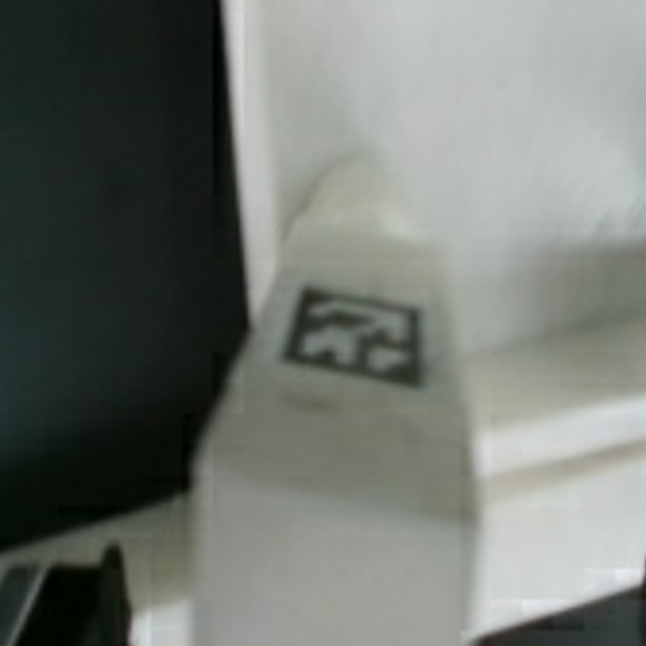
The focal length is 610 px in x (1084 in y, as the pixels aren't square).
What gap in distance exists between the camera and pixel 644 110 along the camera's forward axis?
0.154 metres

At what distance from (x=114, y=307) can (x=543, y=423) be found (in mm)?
111

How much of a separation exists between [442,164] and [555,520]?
0.057m

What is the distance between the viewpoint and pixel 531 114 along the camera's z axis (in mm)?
153

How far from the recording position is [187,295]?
16.4cm

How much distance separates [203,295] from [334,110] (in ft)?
0.149

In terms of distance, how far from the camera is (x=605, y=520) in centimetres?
15.1

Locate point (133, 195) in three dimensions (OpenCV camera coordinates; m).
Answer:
(-0.048, -0.018, 0.157)

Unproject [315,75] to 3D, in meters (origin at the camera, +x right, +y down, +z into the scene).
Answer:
(-0.002, -0.034, 0.149)

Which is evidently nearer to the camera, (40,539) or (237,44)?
(237,44)

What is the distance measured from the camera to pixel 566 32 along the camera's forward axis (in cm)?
14.8

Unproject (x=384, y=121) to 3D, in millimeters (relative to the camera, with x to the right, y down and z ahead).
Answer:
(16, -28, 152)

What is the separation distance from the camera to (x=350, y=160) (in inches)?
6.08

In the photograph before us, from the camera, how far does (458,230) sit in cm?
16.0

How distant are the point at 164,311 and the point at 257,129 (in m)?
0.039

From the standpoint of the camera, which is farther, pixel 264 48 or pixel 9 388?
pixel 9 388

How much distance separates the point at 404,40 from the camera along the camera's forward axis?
0.148 m

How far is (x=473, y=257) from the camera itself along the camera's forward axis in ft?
0.532

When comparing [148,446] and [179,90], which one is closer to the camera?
[179,90]

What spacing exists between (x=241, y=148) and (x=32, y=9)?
5.1 centimetres

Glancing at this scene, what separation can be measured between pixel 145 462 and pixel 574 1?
133 mm
